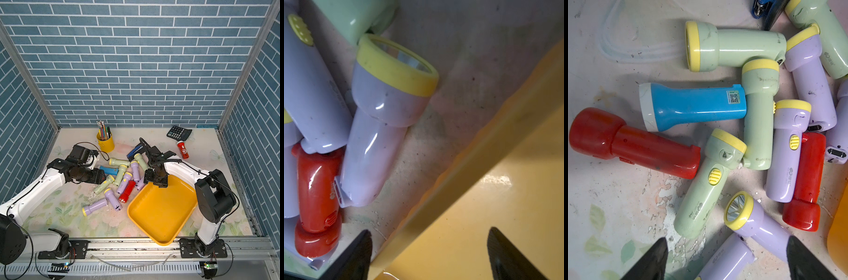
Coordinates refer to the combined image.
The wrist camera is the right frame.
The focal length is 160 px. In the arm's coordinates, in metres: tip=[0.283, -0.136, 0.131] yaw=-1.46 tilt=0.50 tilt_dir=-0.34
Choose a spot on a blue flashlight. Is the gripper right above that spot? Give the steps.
Blue flashlight: pixel (692, 106)
Spot straight below the gripper: (709, 195)
Gap right in the image ~ -0.019 m
Gap up in the image ~ 0.092 m
Image right, in the arm's axes = (cos(yaw), sin(yaw)) = (cos(-1.46), sin(-1.46)) = (0.111, -0.994)
Image up, in the arm's axes = (-sin(yaw), cos(yaw)) = (0.994, 0.111)
Move = gap right * image right + gap up * image up = -0.019 * (0.111, -0.994) + 0.092 * (0.994, 0.111) = (0.089, 0.029) m
Goal = tip + move = (0.283, -0.136) + (0.089, 0.029) = (0.372, -0.107) m
Length of the move = sqrt(0.089**2 + 0.029**2) = 0.094 m
Lined up (within 0.02 m)? 0.094 >= 0.02, so no
